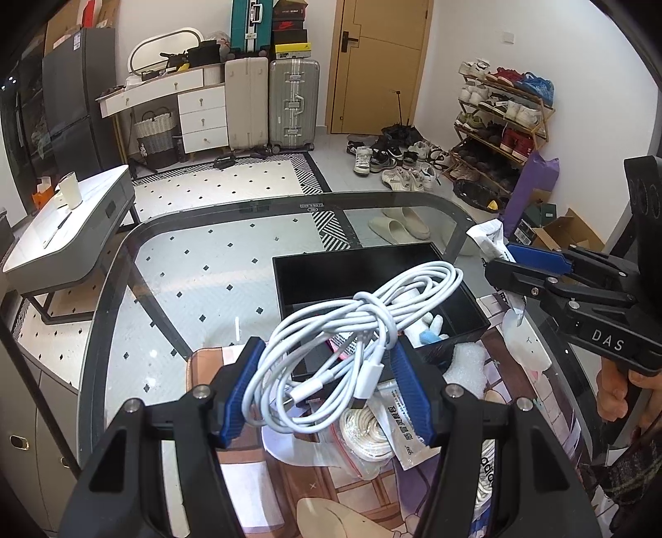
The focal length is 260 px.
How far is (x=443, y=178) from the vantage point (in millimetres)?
1690

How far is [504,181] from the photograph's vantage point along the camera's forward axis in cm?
122.6

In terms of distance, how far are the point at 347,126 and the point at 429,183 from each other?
1.230 meters

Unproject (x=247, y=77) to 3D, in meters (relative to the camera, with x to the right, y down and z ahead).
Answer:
(-0.545, -1.306, 1.237)

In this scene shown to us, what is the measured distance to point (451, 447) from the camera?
4.9cm

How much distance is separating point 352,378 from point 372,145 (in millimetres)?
2130

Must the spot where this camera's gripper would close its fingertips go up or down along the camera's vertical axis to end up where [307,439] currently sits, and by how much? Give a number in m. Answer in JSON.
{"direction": "down", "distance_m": 0.107}

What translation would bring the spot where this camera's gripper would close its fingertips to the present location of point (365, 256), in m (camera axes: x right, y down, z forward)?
(0.036, -0.054, 0.127)

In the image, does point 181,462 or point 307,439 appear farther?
point 307,439

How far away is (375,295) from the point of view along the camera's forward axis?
12.5 cm

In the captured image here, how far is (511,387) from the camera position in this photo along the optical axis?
0.222m

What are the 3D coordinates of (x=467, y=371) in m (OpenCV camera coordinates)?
(0.112, 0.078, 0.174)

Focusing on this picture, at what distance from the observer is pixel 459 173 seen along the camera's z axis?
1.657 metres

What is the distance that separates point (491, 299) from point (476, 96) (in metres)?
1.596

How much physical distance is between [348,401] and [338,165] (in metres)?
1.725

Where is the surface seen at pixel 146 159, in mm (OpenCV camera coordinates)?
(-1466, -925, 1488)

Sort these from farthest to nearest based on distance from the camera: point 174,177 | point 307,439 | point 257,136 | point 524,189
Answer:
point 257,136
point 174,177
point 524,189
point 307,439

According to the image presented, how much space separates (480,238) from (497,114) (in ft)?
5.252

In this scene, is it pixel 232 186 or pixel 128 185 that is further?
pixel 232 186

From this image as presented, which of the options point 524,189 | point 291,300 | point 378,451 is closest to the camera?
point 378,451

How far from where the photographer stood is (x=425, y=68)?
5.742 feet

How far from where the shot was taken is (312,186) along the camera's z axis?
1.373 metres

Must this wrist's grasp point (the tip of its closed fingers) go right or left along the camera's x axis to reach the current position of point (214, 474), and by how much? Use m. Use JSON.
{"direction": "left", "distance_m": 0.027}

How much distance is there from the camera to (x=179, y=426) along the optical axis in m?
0.053

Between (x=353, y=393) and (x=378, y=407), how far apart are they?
11.0 cm

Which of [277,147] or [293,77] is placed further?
[277,147]

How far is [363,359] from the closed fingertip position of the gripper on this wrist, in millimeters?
30
